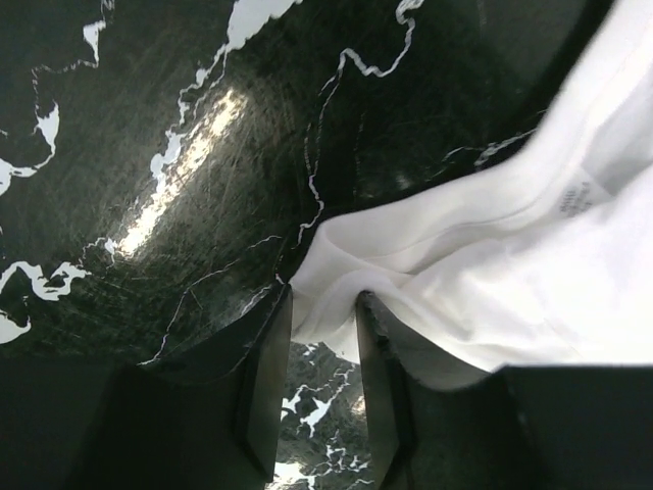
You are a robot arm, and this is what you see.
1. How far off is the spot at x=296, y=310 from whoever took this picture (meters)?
0.160 meters
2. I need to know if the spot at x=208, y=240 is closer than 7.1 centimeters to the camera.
No
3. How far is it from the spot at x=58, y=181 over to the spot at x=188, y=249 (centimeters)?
5.1 centimeters
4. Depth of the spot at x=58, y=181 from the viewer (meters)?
0.142 meters
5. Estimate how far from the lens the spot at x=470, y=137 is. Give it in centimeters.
14.5 centimeters
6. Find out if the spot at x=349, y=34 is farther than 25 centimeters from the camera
No
